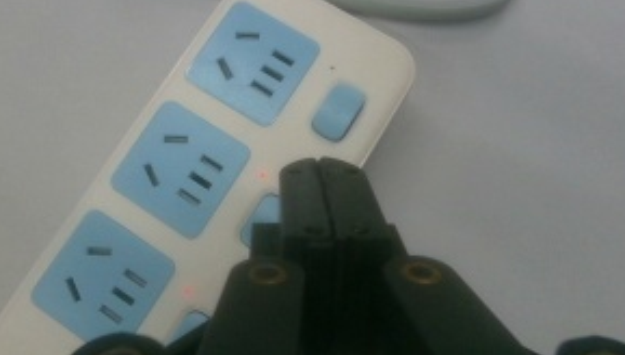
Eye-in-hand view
The camera's distance to the spot at pixel x=409, y=163 comes out to 18.0 centimetres.
From the lens, the spot at pixel x=282, y=76 is about 15.4 centimetres away.
The spot at pixel x=273, y=321 lies at roughly 6.2 centimetres from the camera.
Measured in 3D, the distance from the spot at pixel x=55, y=55 to the spot at pixel x=48, y=208 is 6.3 centimetres.
In camera coordinates, the spot at pixel x=158, y=137 has a depth of 14.8 centimetres.
The camera sees the spot at pixel x=48, y=208 at a depth of 17.2 centimetres.
